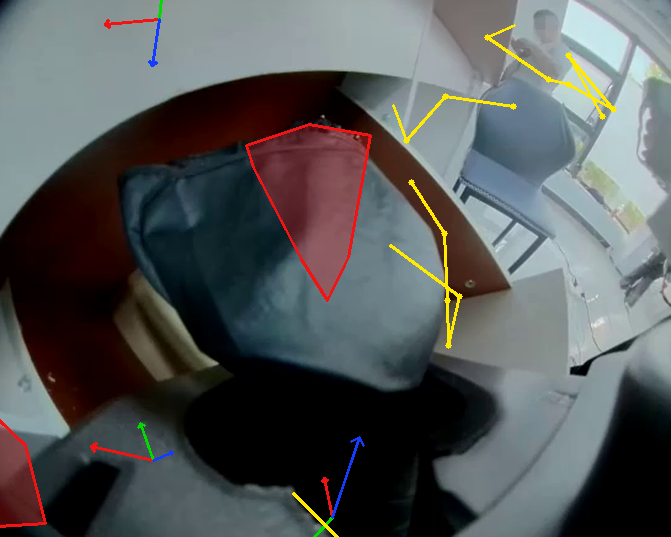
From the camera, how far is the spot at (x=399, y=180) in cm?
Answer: Estimated at 16.6 cm.
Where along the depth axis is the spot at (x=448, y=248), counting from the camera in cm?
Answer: Somewhere near 18.5 cm.
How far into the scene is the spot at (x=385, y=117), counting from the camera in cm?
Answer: The spot at (x=385, y=117) sits about 13.8 cm away.
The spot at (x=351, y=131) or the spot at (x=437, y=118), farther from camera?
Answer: Farther: the spot at (x=437, y=118)
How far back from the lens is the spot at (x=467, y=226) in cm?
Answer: It's 15.5 cm away.
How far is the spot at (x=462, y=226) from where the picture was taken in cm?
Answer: Roughly 15.9 cm from the viewpoint.
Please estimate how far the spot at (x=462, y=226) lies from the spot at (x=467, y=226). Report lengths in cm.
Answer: My estimate is 0.5 cm.
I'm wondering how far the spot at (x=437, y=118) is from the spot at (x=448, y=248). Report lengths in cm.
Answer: Looks like 56.6 cm.
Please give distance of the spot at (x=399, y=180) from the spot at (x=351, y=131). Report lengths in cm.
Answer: I'd say 6.8 cm.
